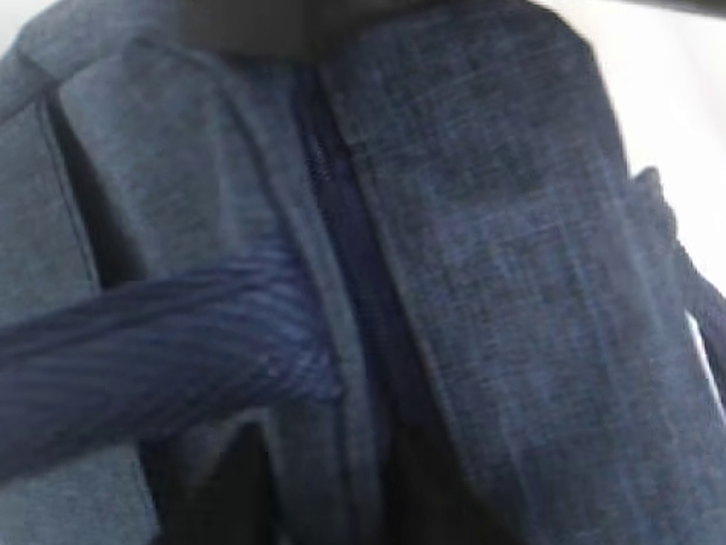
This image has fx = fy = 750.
(1) what depth is the spot at [581, 495] at
I need it in centimetres. Just the number.
Solution: 10.4
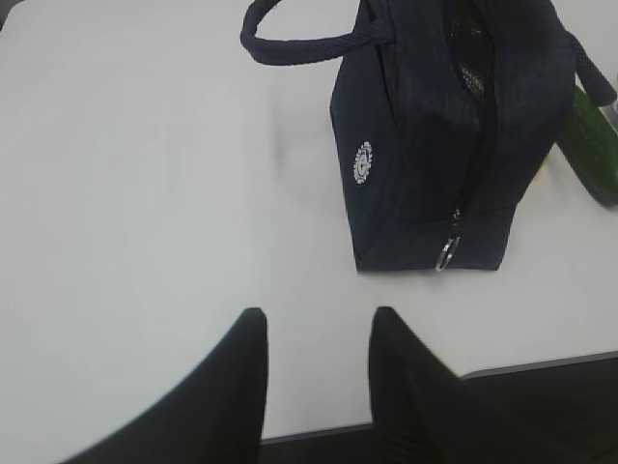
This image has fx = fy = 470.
(2) what depth is the spot at [543, 176] at
I need it in centimetres. Just the number.
Solution: 47.0
